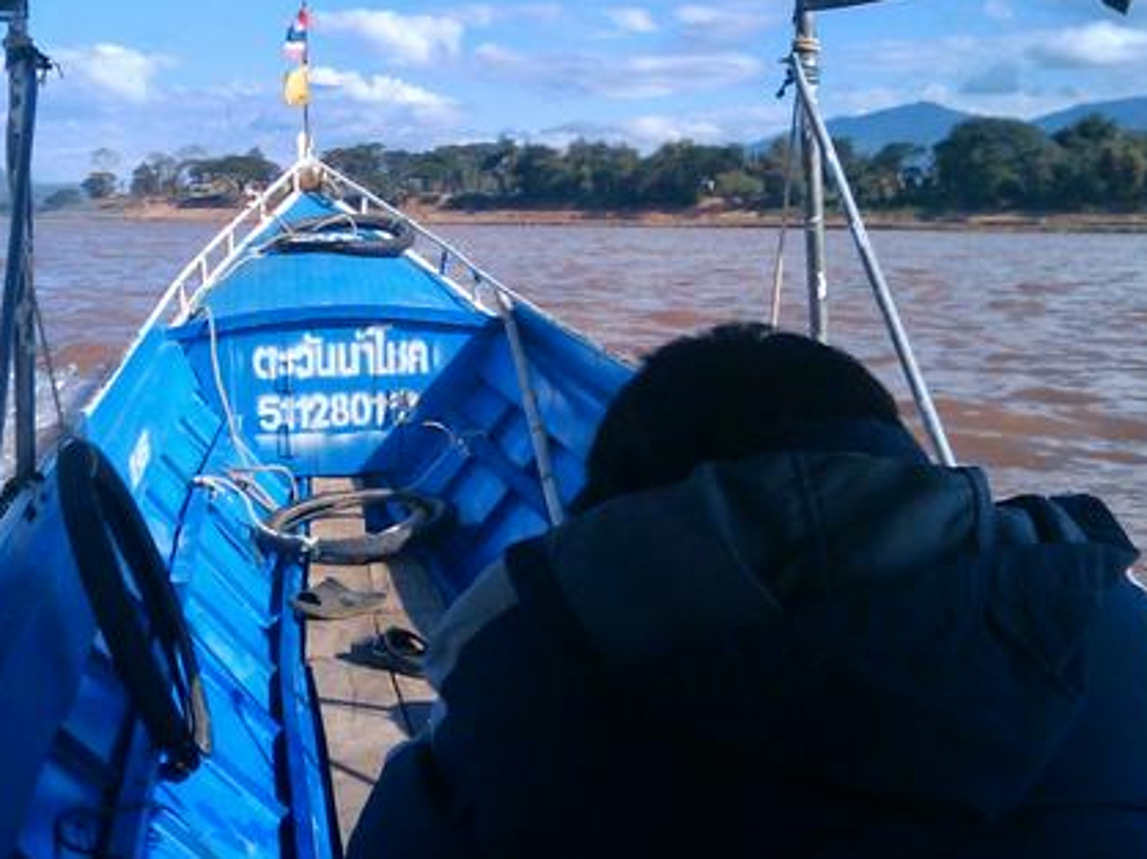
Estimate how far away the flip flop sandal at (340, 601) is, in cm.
414.1
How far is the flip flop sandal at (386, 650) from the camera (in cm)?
373.4
